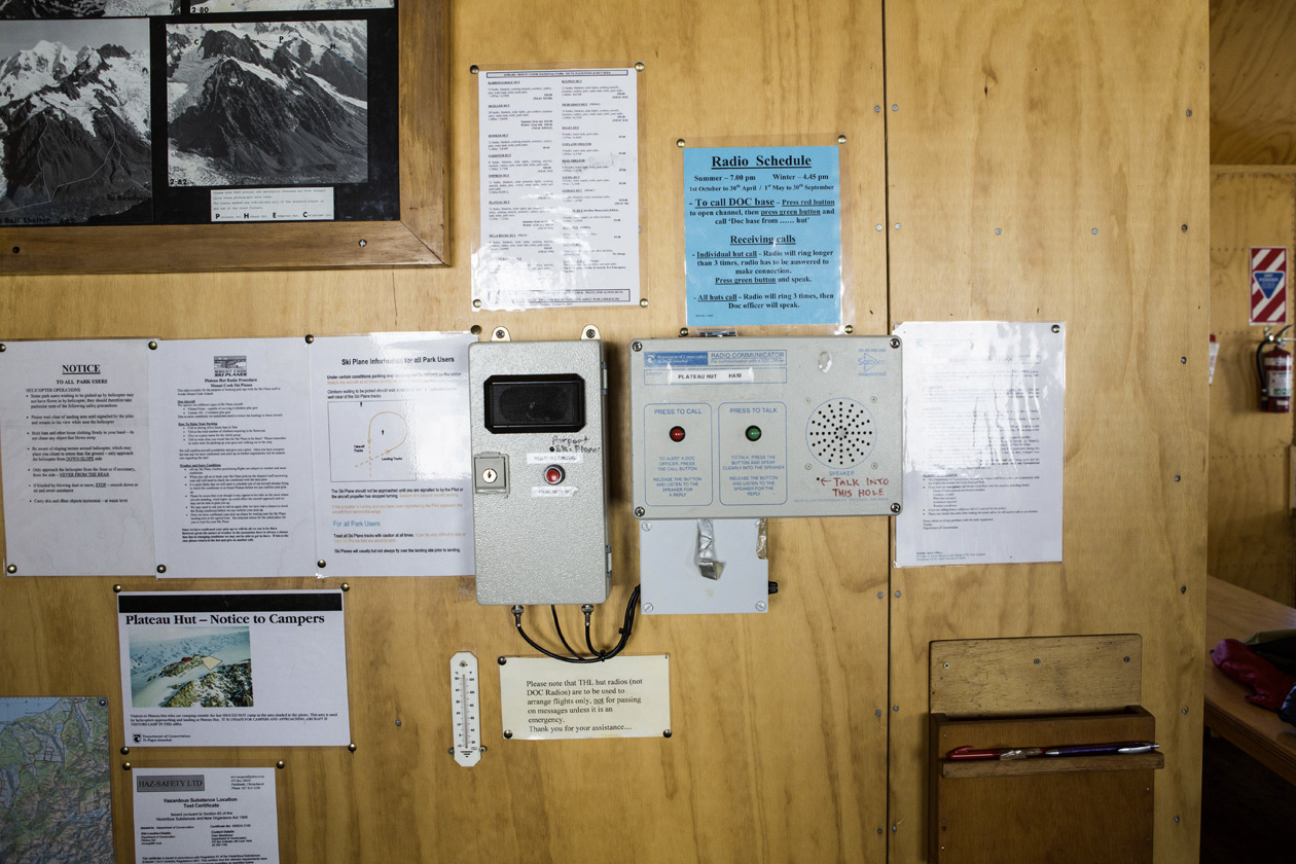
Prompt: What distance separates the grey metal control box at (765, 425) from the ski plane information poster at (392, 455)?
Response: ~47.1 cm

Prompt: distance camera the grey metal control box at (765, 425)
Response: The grey metal control box at (765, 425) sits about 89.0 cm away.

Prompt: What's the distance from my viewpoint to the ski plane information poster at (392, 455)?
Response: The depth is 97.6 cm.

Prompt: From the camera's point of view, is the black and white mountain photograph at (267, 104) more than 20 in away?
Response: Yep.

